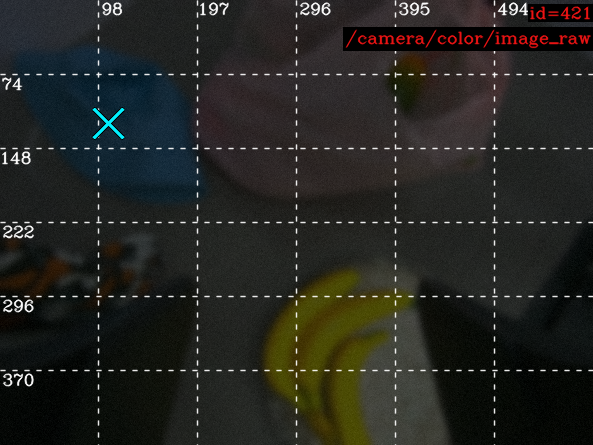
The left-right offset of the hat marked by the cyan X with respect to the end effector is 24.4 centimeters left.
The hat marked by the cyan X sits 46.2 centimeters from the camera.
